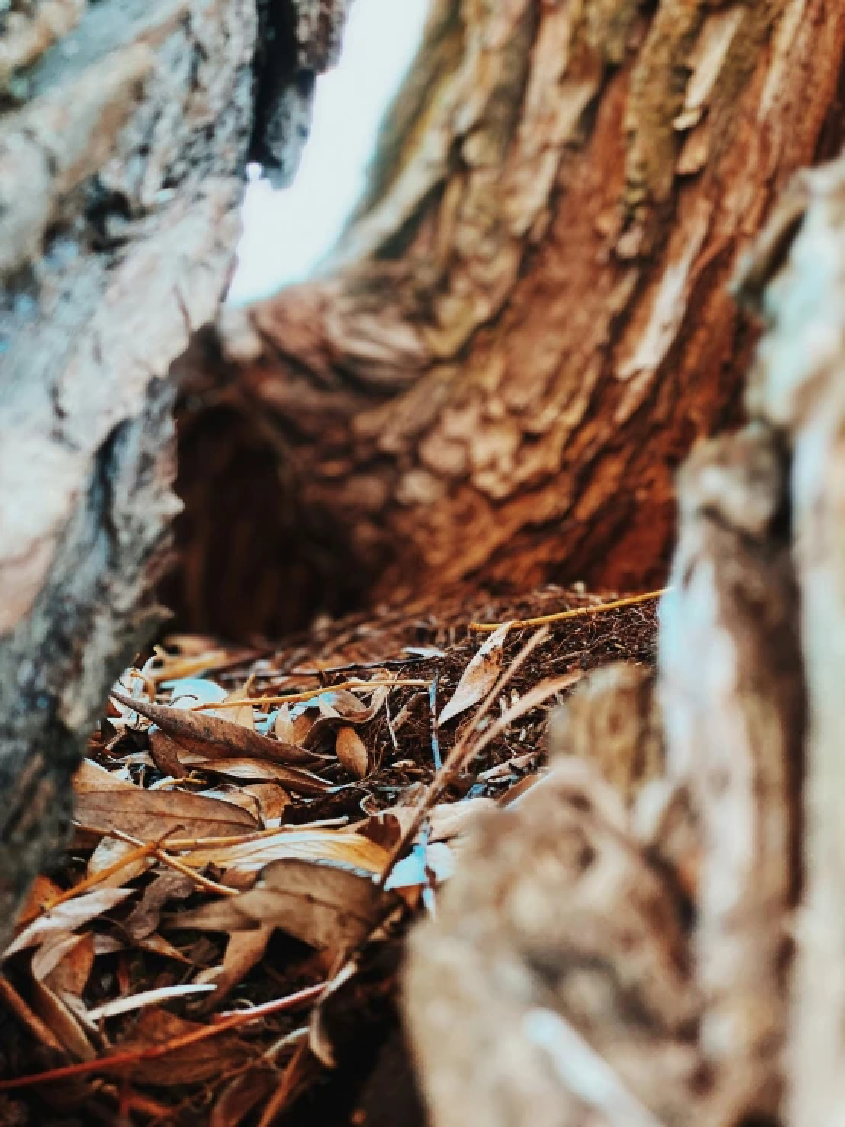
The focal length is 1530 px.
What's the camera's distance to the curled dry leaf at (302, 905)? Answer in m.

It's roughly 0.387 m from the lens.

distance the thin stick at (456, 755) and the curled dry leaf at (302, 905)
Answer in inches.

Straight line: 2.2 in.

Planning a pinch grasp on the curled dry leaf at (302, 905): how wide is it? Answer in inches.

It measures about 0.8 in.

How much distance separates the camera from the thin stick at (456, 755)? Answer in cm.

The depth is 40.8 cm.

